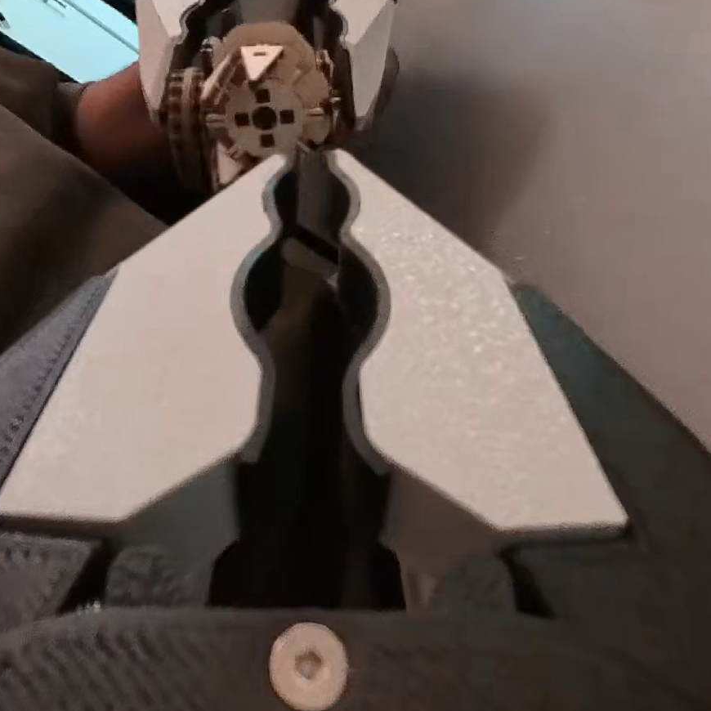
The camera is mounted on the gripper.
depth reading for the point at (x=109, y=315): 87 millimetres.
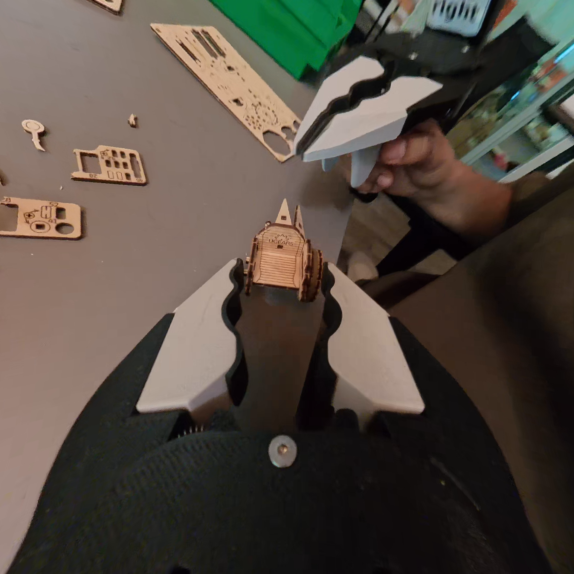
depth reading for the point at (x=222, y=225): 181 millimetres.
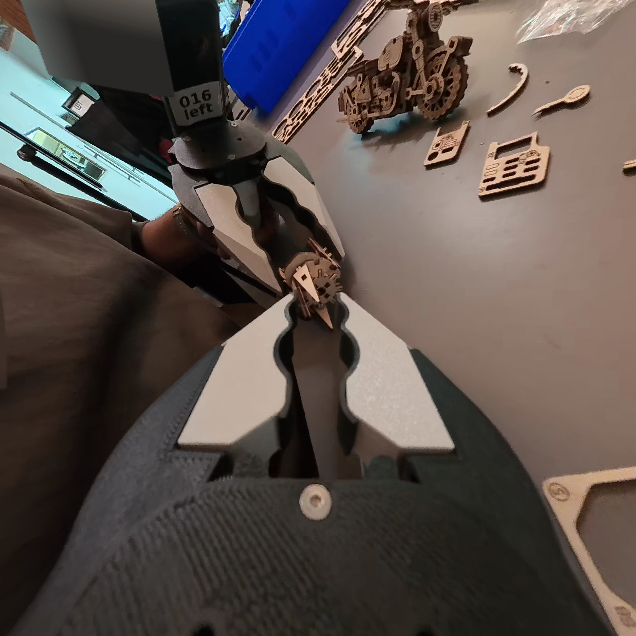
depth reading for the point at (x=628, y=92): 120 millimetres.
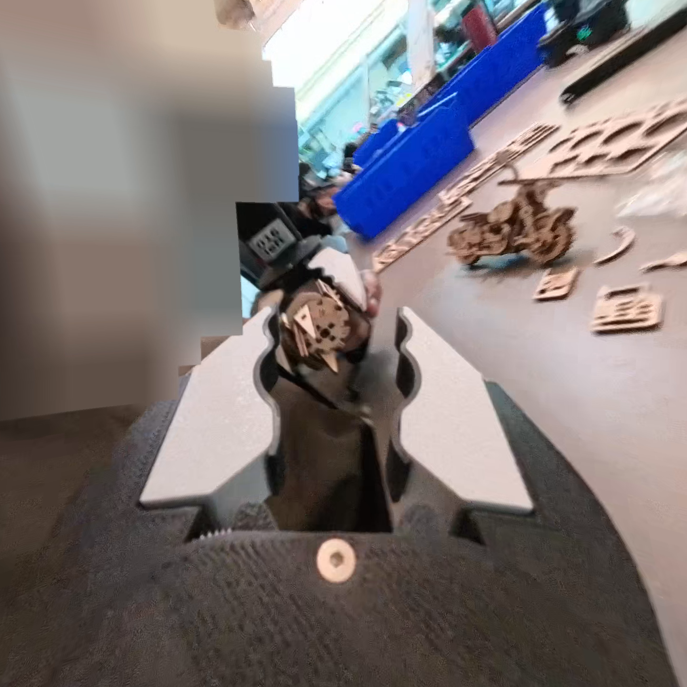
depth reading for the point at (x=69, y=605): 49 millimetres.
